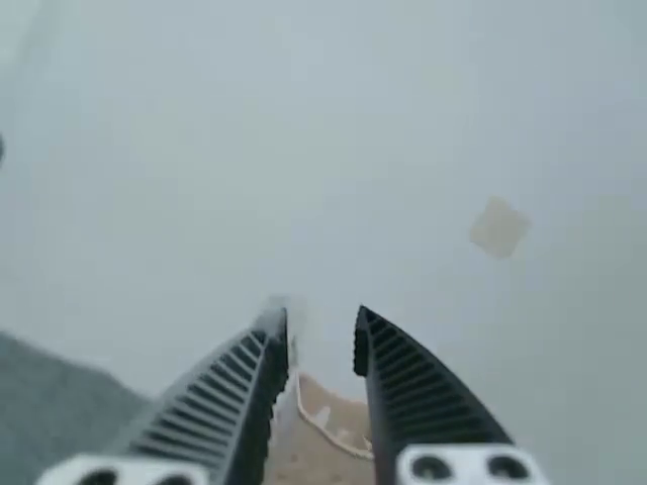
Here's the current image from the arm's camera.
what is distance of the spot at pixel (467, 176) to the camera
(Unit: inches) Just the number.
20.2
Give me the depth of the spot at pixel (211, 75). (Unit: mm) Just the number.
461
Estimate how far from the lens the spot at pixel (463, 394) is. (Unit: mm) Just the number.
92
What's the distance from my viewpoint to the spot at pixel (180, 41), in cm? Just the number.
45.3
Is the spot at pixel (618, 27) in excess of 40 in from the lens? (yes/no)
No.
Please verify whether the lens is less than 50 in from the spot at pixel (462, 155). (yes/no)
Yes.
